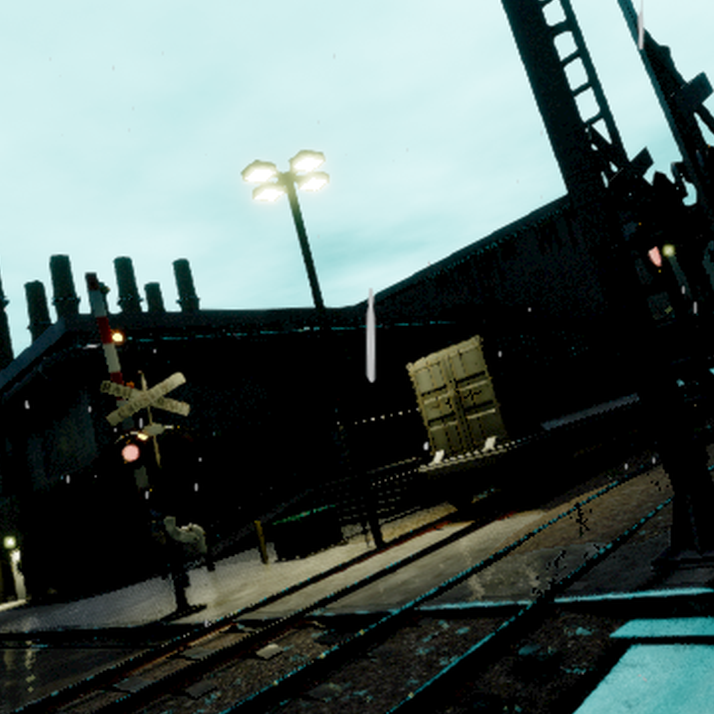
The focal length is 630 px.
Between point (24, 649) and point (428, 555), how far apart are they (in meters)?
12.3

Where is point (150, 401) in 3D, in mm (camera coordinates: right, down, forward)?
(-4409, 905, 14538)

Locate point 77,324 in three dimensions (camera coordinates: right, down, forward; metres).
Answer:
(-10.93, -1.43, 26.53)

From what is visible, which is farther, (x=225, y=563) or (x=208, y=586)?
(x=225, y=563)

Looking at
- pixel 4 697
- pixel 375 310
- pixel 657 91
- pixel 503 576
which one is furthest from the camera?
pixel 375 310

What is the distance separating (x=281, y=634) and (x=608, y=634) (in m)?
5.23

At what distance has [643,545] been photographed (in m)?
8.03

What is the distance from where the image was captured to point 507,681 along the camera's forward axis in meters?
5.62

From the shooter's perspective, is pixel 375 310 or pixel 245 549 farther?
pixel 375 310

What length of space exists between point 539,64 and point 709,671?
22.3 ft

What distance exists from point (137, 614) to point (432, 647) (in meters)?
11.4

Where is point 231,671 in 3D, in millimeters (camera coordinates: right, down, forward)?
(-1578, 4108, 8912)

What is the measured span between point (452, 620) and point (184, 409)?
29.5 feet

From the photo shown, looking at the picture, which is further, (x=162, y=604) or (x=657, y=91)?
(x=162, y=604)

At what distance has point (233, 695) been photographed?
8.19 meters

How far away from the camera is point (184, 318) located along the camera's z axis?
97.3 ft

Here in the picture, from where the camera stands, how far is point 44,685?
12.6 m

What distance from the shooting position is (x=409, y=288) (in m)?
53.8

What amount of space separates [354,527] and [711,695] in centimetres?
1813

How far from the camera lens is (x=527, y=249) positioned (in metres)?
45.4

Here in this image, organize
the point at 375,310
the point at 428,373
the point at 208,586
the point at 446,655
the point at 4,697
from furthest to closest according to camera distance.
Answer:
the point at 375,310 → the point at 208,586 → the point at 428,373 → the point at 4,697 → the point at 446,655

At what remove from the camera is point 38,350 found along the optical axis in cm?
2850

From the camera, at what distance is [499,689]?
5525 millimetres
